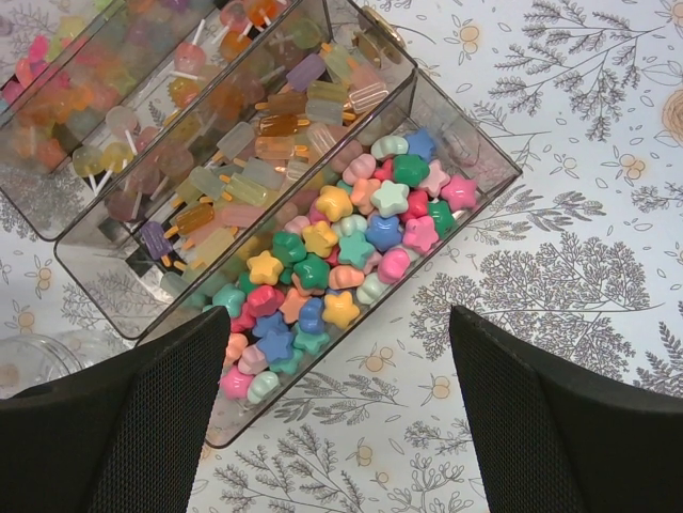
How much distance separates the camera from point (433, 95)? [meters] Number only.

0.229

Looking at this photo, what's the depth of point (411, 436)? [meters] Number only.

0.280

How far back from the lens is point (583, 391)? [meters] Number only.

0.075

Could you check if point (644, 33) is closer to the camera than 0.38 meters?

yes

is point (354, 276) further away than 0.52 meters from cam

no

Can you tell if point (290, 341) is more than 0.11 meters away from the camera?

yes

